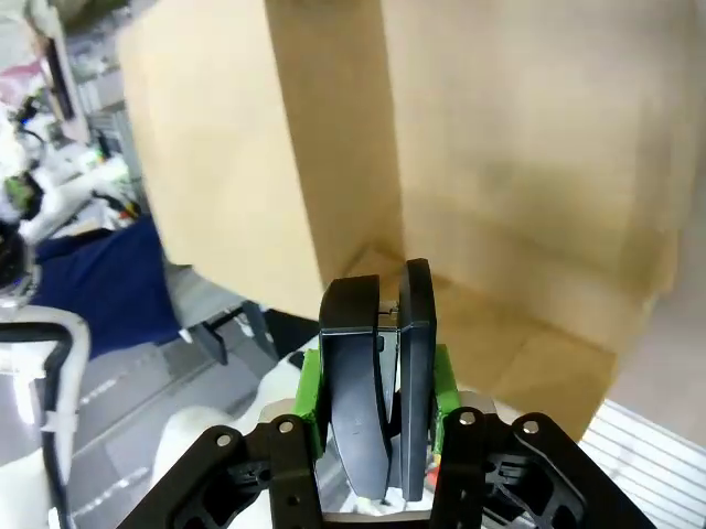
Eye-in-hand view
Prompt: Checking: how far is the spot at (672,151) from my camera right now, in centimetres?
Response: Roughly 14.0 centimetres

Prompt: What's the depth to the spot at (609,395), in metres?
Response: Roughly 0.234 metres

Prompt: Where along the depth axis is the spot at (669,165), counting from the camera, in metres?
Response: Roughly 0.145 metres

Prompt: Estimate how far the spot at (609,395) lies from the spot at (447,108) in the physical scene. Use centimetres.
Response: Roughly 22.2 centimetres

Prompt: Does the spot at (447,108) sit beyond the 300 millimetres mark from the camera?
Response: No

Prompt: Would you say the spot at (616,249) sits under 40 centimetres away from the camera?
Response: Yes

